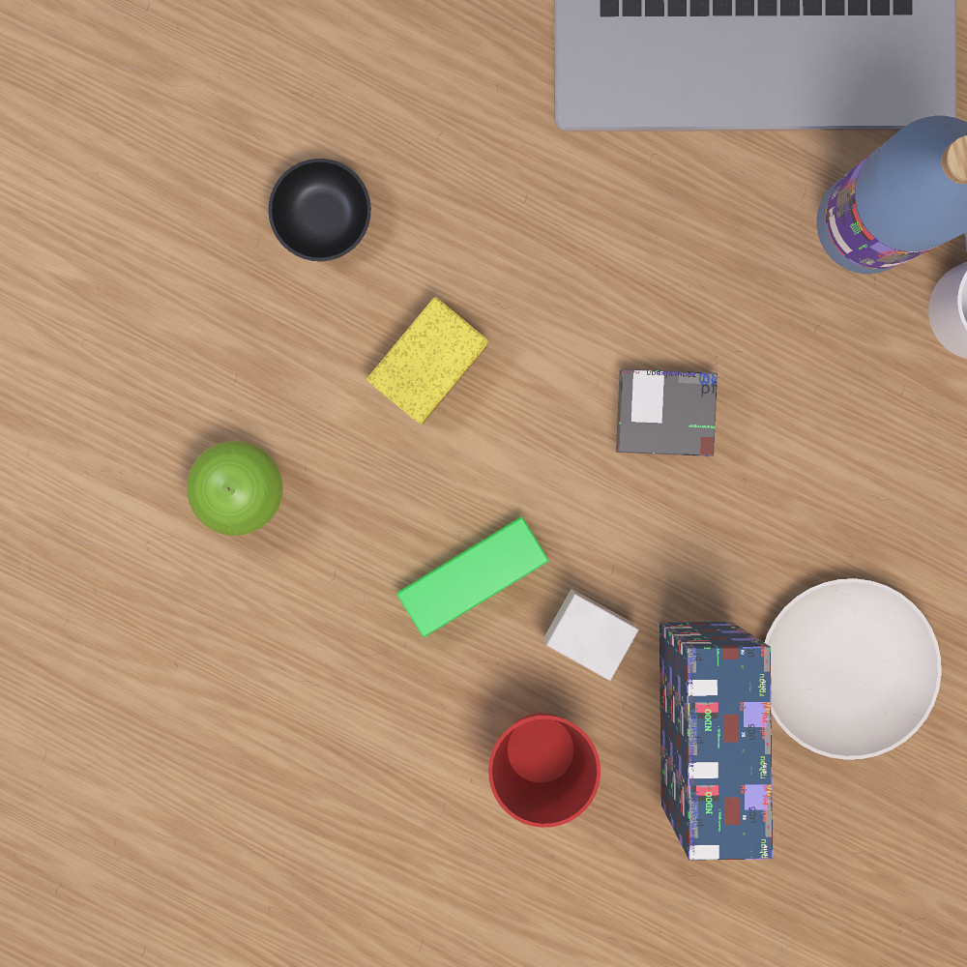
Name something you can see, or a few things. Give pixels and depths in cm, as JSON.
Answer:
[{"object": "sponge", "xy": [427, 361], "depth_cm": 144.0}]

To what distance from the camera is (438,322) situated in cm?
144.0

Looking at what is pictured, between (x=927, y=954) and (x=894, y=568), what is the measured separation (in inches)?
13.07

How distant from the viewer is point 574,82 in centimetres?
146.1

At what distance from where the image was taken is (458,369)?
1.440 metres

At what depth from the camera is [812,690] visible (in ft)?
4.836

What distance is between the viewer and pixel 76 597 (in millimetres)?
1479

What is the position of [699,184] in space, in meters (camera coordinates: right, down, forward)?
(0.184, -0.255, 1.473)

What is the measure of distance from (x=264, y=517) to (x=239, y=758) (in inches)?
8.50

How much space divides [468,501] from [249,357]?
22.4cm

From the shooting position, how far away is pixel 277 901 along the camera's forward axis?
58.31 inches

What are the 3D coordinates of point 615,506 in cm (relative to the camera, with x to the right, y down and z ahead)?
(11.3, 1.9, 147.7)

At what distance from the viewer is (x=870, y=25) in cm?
146.0

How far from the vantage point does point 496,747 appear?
4.500 ft

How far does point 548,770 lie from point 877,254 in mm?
507
